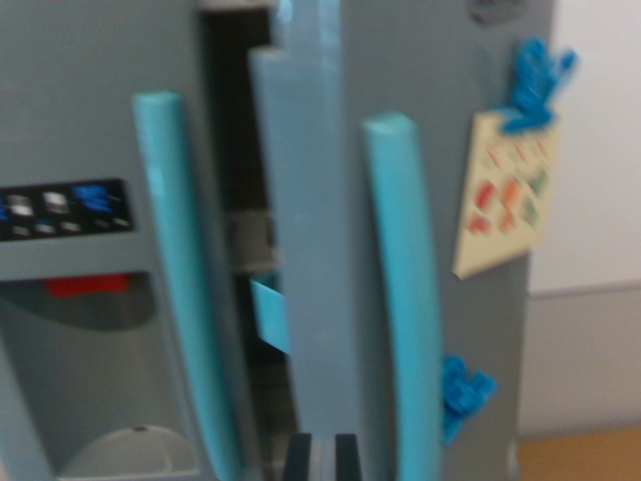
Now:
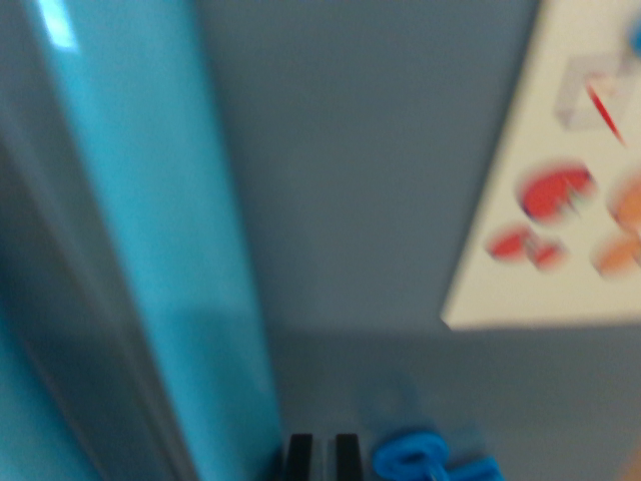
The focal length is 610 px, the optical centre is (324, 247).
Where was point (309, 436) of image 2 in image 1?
on the gripper
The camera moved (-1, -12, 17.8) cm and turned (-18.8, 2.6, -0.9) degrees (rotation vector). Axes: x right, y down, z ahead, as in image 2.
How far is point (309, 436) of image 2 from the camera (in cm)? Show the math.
Same point in image 1: it moves with the camera, so can't triangulate
Depth ≈ 14.5 cm
